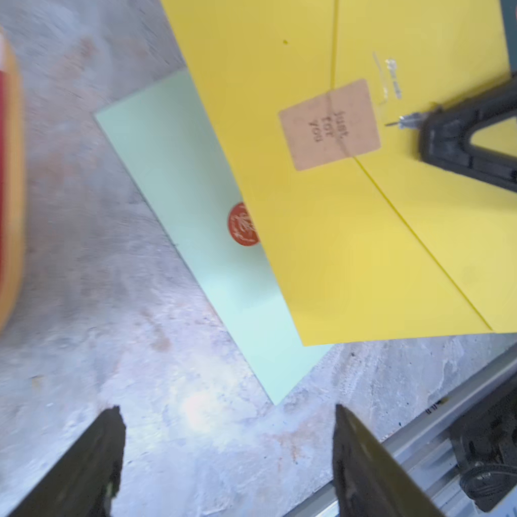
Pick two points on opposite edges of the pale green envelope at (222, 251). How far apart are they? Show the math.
Actual size ≈ 21.7 cm
Edge pixels: (140, 91), (293, 387)
Size in pixels = √((293 − 140)² + (387 − 91)²) = 333 px
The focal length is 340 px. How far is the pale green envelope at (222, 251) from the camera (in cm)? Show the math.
Distance = focal length × actual size ÷ size in pixels = 340 × 21.7 ÷ 333 = 22.2 cm
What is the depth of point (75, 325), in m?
0.197
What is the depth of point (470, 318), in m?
0.165
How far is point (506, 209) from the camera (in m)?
0.140
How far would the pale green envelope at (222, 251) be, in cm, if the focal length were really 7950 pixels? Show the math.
Distance = focal length × actual size ÷ size in pixels = 7950 × 21.7 ÷ 333 = 518.1 cm
